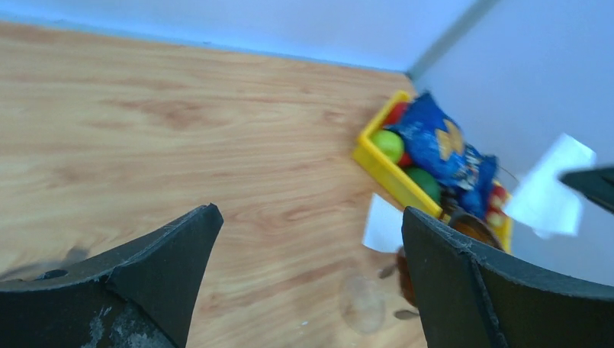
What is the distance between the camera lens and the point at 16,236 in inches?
13.04

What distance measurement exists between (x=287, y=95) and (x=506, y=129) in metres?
0.561

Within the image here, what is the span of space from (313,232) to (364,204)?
0.134m

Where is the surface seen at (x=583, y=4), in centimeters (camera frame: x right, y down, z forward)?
(57.3, -35.0, 67.1)

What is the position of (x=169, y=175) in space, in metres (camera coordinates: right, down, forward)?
(-0.185, 0.001, 0.444)

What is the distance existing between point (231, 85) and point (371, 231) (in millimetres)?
357

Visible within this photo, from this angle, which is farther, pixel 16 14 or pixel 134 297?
pixel 16 14

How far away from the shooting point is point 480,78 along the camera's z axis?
848mm

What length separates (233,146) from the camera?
20.52 inches

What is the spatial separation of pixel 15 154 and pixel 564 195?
0.627 m

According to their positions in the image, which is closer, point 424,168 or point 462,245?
point 462,245

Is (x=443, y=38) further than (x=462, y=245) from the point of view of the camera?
Yes

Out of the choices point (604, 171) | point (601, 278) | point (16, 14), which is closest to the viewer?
point (604, 171)

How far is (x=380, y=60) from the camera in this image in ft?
2.895

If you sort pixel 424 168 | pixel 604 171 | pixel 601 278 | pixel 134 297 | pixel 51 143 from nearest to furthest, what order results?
pixel 134 297 < pixel 604 171 < pixel 51 143 < pixel 424 168 < pixel 601 278

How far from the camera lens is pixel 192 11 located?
0.558m

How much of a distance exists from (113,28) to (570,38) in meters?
0.894

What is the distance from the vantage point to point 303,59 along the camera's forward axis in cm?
73.4

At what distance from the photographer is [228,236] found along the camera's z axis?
44.1 centimetres

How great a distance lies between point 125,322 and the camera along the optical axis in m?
0.078

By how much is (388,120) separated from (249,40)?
1.075 ft

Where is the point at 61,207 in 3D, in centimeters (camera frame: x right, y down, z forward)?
(-27.1, 3.7, 36.2)

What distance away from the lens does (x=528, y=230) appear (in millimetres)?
787
